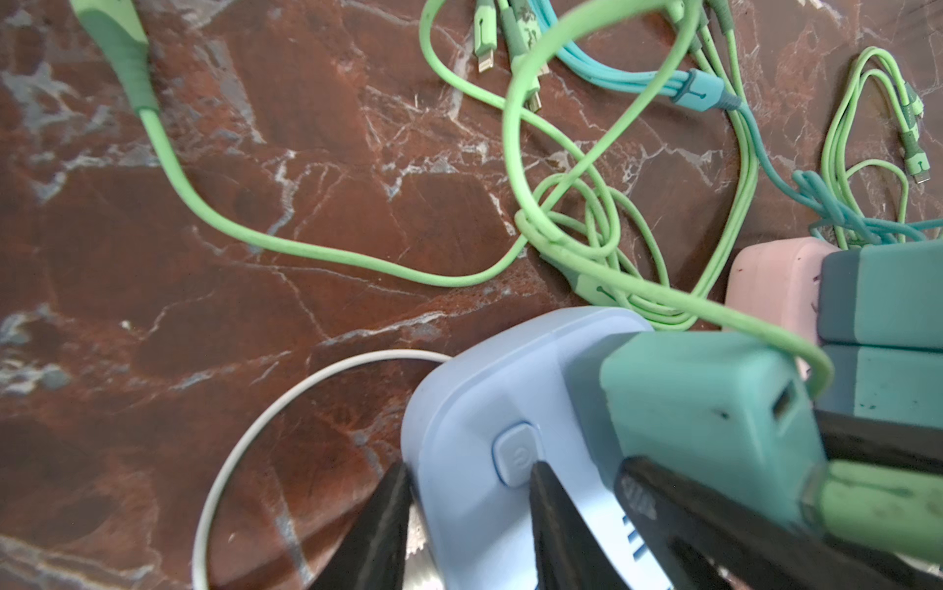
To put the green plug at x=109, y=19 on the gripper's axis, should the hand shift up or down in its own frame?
up
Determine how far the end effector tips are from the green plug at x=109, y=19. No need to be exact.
15 centimetres
